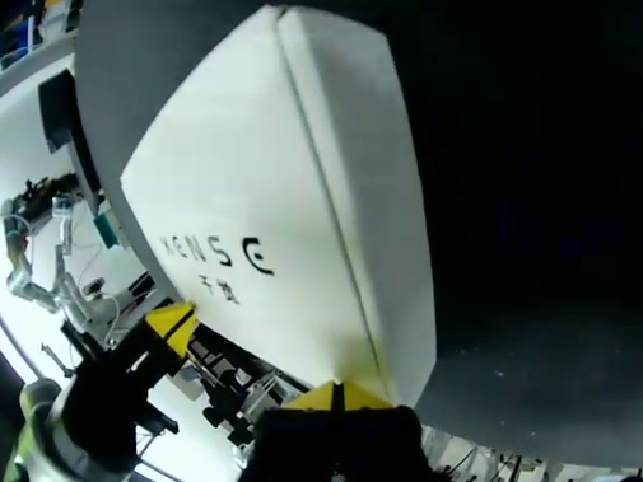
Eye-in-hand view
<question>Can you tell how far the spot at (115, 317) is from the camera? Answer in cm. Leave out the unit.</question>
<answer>128</answer>
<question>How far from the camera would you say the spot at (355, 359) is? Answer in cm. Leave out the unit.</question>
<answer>9</answer>
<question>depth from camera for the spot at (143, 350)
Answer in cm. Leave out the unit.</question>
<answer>17</answer>
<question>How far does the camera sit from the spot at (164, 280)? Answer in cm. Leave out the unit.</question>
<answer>45</answer>
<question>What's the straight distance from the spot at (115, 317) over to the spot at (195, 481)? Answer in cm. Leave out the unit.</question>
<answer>325</answer>
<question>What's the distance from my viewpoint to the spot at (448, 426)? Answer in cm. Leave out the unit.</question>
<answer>15</answer>
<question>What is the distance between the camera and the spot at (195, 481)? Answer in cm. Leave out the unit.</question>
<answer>238</answer>
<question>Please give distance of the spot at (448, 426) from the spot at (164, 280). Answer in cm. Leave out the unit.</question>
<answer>51</answer>
